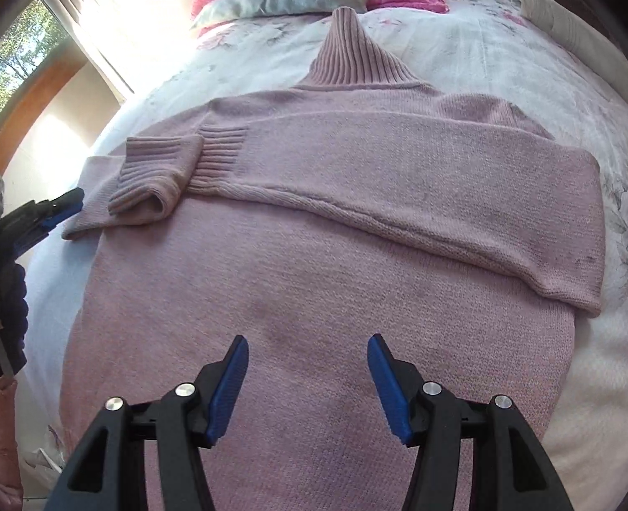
How far is the spot at pixel x=448, y=208 from where the picture was taken? Reply in plain English.
The distance between the lens and the spot at pixel x=448, y=208 is 6.2 in.
How far is the spot at pixel x=266, y=217 from where the picture was taken? Reply in plain English.
The distance between the lens and the spot at pixel x=266, y=217 is 7.5 in.
How far is the spot at pixel x=363, y=323 from where the picture was taken? Reply in plain English.
The distance between the lens and the spot at pixel x=363, y=323 is 5.6 in.
How far is the spot at pixel x=202, y=245 from where the picture was taken? Reply in plain English.
The distance between the lens and the spot at pixel x=202, y=245 is 7.6 in.
How far is the spot at pixel x=402, y=83 from where the picture was taken? Reply in plain English.
The distance between the lens and the spot at pixel x=402, y=83 is 8.5 in.
How far is the spot at pixel x=237, y=481 from where the picture was taken? Reply in plain English.
The distance between the lens and the spot at pixel x=237, y=481 is 4.4 in.
